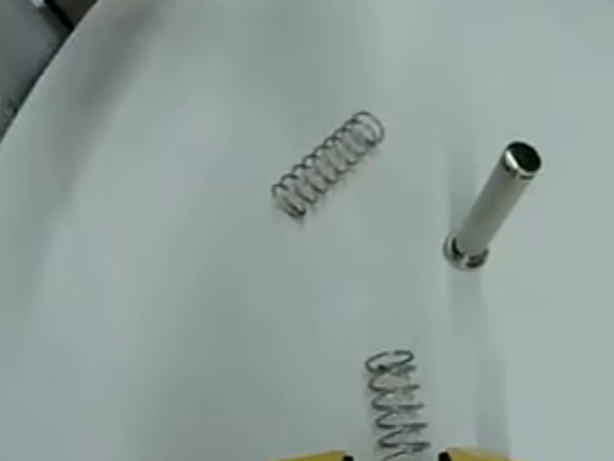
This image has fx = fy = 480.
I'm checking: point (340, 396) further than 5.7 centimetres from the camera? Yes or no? Yes
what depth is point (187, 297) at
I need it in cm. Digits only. 15.8
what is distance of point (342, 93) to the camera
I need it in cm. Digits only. 21.3
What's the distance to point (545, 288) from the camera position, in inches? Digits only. 6.3
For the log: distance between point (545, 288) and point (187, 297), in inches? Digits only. 5.1
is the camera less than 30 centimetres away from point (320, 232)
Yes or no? Yes
